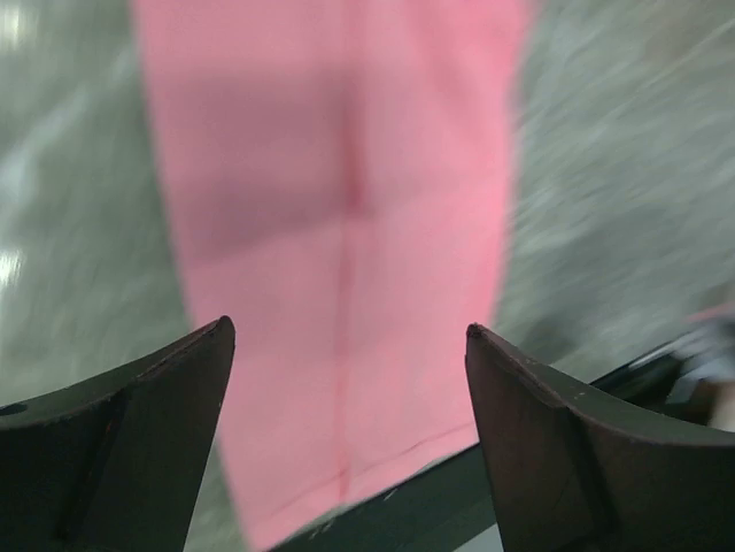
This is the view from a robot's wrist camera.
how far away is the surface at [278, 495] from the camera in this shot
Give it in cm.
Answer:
29.1 cm.
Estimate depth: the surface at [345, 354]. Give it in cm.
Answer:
27.7 cm, roughly.
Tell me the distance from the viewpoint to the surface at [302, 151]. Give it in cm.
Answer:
Estimated at 21.9 cm.
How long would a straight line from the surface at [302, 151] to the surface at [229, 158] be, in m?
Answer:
I get 0.036 m.
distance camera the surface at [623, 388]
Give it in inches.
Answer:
Approximately 19.0 in.
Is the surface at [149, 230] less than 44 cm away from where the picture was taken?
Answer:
Yes
